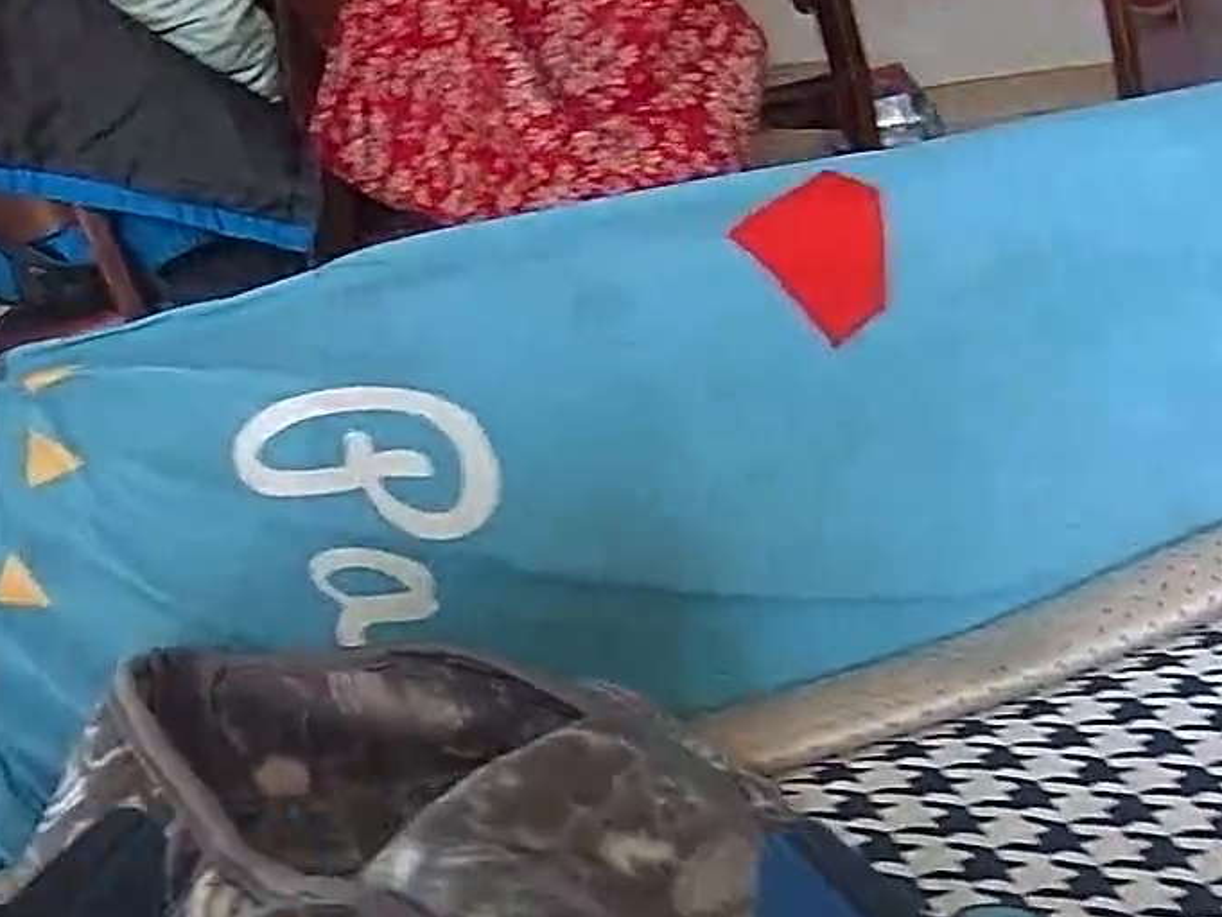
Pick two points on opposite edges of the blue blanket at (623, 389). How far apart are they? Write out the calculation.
Real size ≈ 17.8 cm
Edges: (579, 207), (701, 709)
Size in the image = √((701 - 579)² + (709 - 207)²) = 517 px
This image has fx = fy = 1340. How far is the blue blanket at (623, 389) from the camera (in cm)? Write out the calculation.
Depth = focal length · real size / size in the image = 1340 · 17.8 / 517 = 46.1 cm
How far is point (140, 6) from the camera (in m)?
1.190
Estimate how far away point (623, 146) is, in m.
1.121
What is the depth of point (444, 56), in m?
1.210
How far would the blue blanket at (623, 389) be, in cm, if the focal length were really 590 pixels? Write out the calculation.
Depth = focal length · real size / size in the image = 590 · 17.8 / 517 = 20.3 cm
